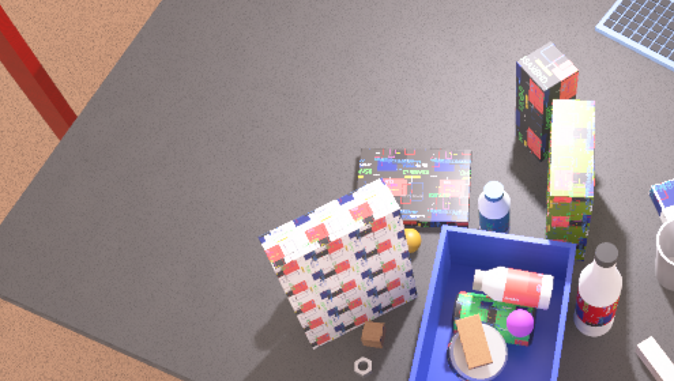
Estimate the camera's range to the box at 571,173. Around 4.5ft
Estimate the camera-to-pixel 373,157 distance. Around 5.4ft
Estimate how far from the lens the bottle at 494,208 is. Around 4.9ft
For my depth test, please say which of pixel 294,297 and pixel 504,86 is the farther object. Pixel 504,86
